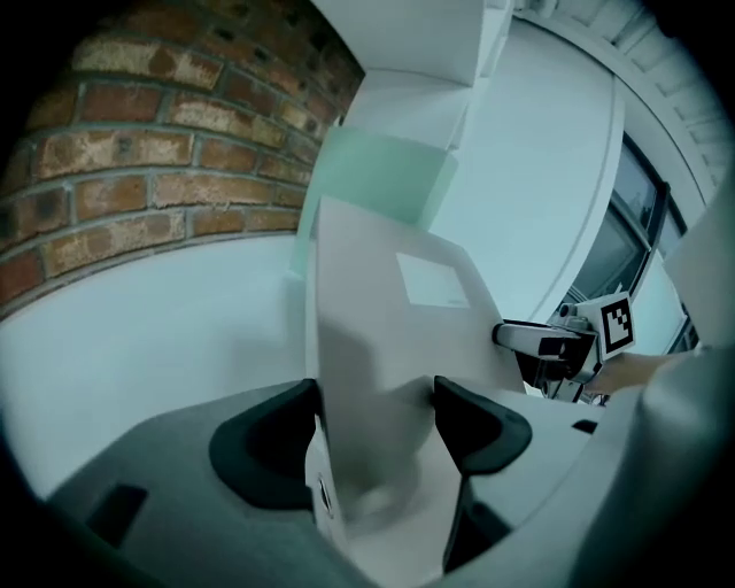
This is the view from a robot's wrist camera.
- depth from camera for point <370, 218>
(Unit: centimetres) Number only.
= 13.6
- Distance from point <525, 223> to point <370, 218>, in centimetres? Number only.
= 91.0
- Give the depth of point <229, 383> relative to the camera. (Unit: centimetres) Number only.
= 13.9
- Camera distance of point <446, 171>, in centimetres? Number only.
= 22.5
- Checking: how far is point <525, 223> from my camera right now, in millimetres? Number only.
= 627
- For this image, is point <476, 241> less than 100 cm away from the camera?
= yes
